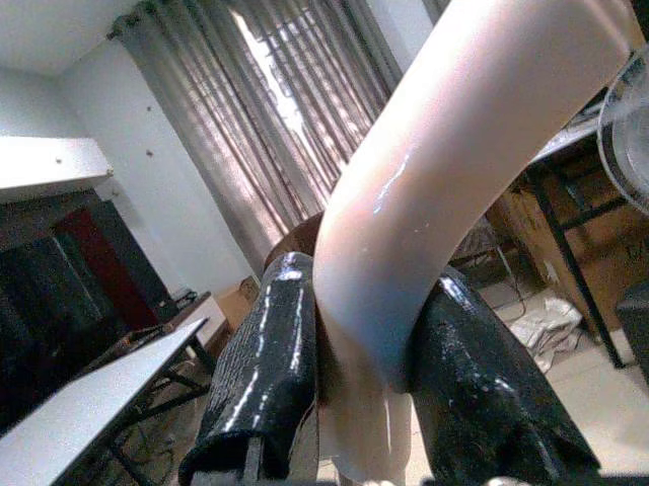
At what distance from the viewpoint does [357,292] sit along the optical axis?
66 millimetres

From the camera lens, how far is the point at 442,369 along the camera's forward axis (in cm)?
6.0

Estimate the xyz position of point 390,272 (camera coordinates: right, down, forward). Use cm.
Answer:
(1.0, 0.5, 6.4)

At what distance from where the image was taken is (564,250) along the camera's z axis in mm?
1016

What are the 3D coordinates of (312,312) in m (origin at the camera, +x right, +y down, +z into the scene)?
(-0.002, 0.012, 0.068)

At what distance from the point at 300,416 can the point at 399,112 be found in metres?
0.05

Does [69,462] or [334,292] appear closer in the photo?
[334,292]

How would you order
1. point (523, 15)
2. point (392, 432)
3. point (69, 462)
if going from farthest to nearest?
point (69, 462), point (392, 432), point (523, 15)

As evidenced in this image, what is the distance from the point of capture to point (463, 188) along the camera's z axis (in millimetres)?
61

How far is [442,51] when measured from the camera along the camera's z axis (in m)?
0.06

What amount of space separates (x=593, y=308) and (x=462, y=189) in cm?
122.6

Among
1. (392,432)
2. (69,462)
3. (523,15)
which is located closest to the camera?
(523,15)

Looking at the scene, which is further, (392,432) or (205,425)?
(392,432)

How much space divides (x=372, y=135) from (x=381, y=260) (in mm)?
20

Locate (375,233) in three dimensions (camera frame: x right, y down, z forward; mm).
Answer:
(8, -1, 63)

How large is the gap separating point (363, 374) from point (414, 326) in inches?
0.49

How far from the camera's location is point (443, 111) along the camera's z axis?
0.193ft

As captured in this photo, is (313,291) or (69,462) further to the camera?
(69,462)

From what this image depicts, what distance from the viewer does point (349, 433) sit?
0.262ft

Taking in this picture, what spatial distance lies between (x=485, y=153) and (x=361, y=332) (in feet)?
0.11

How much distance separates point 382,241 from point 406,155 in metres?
0.01

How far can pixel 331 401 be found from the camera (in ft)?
0.25

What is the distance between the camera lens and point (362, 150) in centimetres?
6.7
